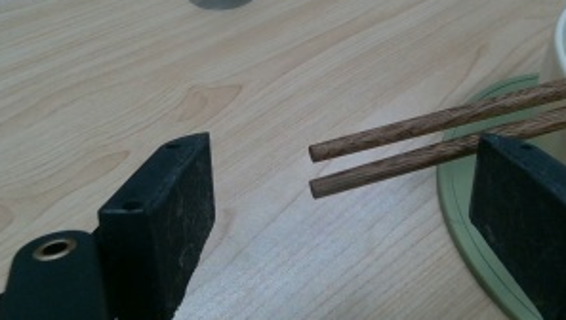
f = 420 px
Estimate the camera's range to pixel (x=404, y=317). Reply in plain English. -> 15.0 cm or so.
distance pixel (x=439, y=240) and pixel (x=404, y=317)
Reply in plain English. -> 3.5 cm or so.
quick check: pixel (x=223, y=37) or pixel (x=439, y=240) closer to cam? Reply in plain English. -> Pixel (x=439, y=240) is closer.
